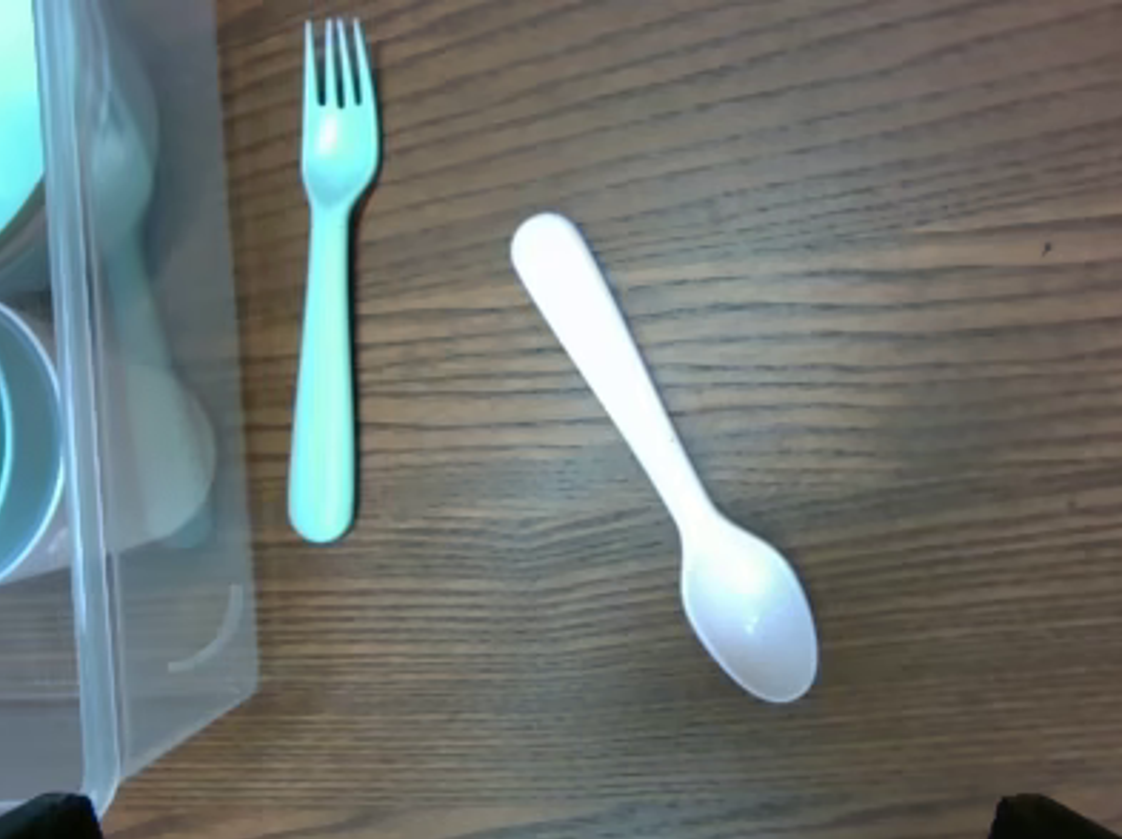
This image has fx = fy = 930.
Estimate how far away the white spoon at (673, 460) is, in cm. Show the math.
True size ≈ 15.8 cm
Opposite edges: (550, 215), (792, 697)
Apparent size = √((792 - 550)² + (697 - 215)²) = 539 px
Distance = focal length × true size / apparent size = 930 × 15.8 / 539 = 27.3 cm
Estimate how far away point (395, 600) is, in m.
0.298
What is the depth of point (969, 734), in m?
0.265
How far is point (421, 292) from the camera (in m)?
0.292
